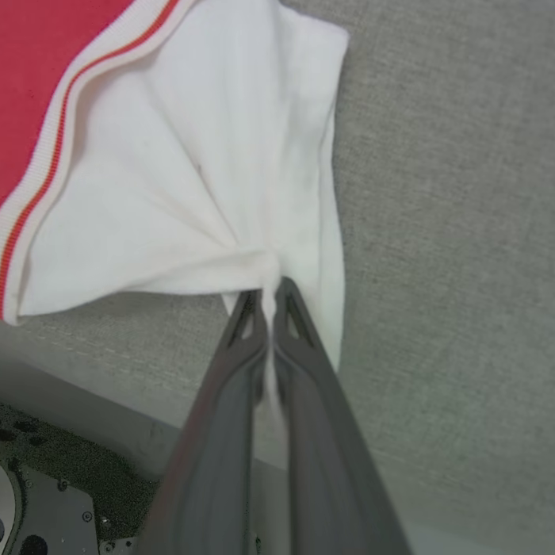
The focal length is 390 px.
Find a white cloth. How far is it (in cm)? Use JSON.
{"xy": [193, 212], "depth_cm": 13.6}
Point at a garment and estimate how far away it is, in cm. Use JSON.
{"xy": [63, 143], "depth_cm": 14.5}
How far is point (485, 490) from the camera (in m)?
0.14
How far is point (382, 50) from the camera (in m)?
0.14
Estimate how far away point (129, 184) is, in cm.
14.4
